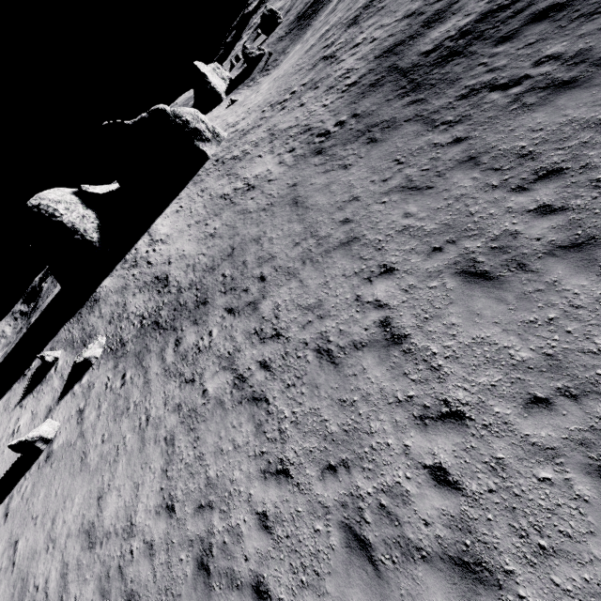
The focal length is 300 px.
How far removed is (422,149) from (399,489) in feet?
32.7

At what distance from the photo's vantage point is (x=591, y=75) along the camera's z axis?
731 cm

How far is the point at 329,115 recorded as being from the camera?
55.3ft

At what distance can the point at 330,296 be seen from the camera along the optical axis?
9383 millimetres

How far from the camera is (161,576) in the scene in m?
7.61

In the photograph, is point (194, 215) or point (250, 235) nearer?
point (250, 235)

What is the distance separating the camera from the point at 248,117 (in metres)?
28.9

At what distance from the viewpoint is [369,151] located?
1223 centimetres

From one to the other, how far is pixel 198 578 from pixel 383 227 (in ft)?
34.0

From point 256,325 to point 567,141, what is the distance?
32.3 feet

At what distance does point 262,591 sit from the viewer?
6.02 m

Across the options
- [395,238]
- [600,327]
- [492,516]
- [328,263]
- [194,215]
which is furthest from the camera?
[194,215]

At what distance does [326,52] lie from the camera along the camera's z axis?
23.6 metres

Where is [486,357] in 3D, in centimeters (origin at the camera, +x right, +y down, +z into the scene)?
(354, 108, 570)

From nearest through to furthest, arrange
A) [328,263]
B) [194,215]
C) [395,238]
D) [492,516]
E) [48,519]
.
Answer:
[492,516], [395,238], [328,263], [48,519], [194,215]

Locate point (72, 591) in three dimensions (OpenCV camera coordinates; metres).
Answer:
(-6.84, 8.73, 9.02)

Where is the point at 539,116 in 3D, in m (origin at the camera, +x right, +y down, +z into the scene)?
(6.12, -4.70, 7.70)

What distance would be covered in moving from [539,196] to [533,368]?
3.98 metres

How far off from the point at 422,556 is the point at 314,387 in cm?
395

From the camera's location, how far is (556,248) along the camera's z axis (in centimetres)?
588

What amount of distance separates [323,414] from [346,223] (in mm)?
6646

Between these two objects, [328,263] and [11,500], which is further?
[11,500]

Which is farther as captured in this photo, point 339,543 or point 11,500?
point 11,500
